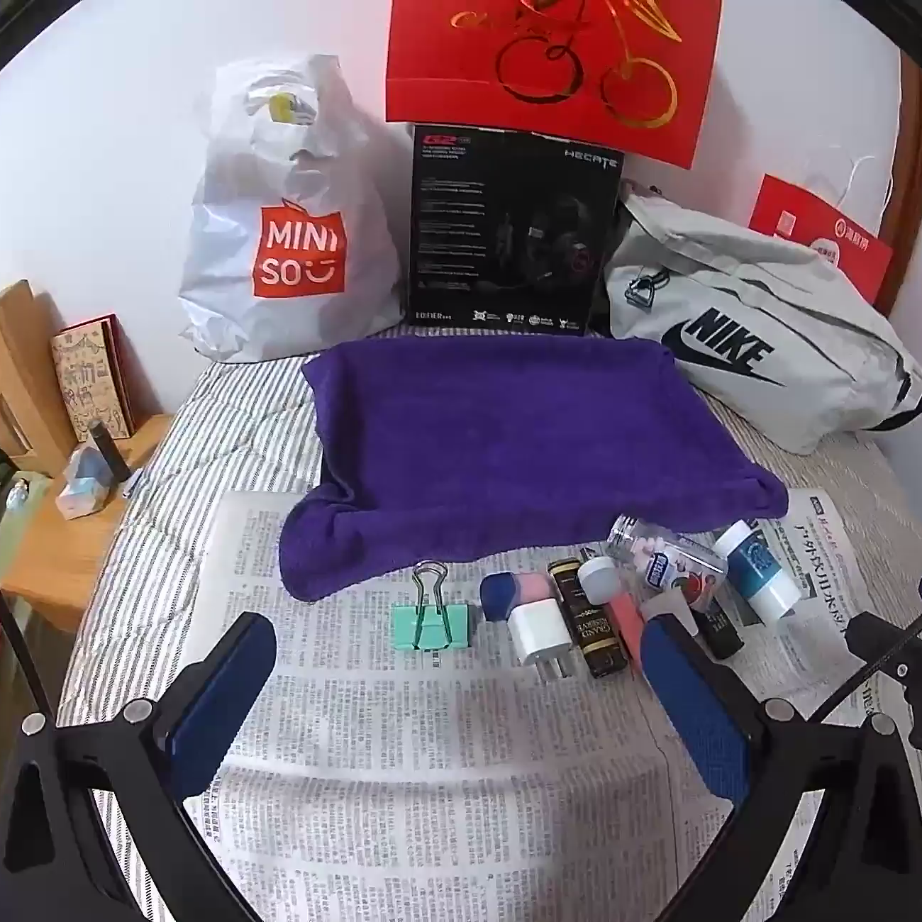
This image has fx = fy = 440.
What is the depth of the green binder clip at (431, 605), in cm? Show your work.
True size: about 4.2 cm
Edge pixels: (392, 605), (467, 605)
Size in the image = 467 - 392 = 75 px
Distance from the camera = focal length * true size / size in the image = 440 * 4.2 / 75 = 24.6 cm
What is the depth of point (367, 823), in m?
0.157
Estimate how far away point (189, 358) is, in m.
0.576
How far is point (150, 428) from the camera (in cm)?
60.8
